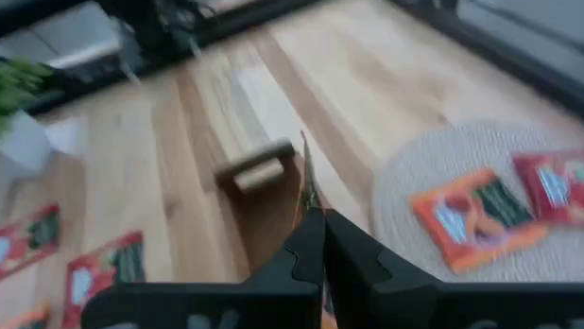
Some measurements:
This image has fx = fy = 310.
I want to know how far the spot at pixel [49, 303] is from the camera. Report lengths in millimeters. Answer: 276 millimeters.
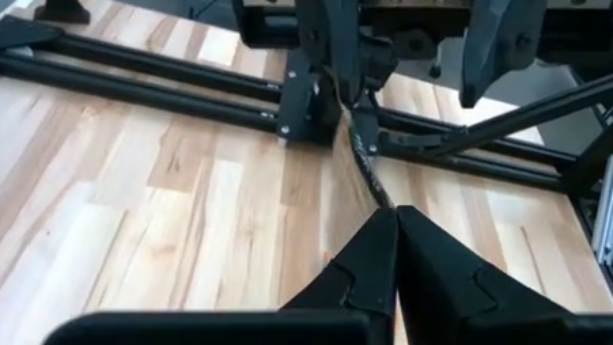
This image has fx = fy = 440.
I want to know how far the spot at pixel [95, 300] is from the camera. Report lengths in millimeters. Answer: 371 millimeters.
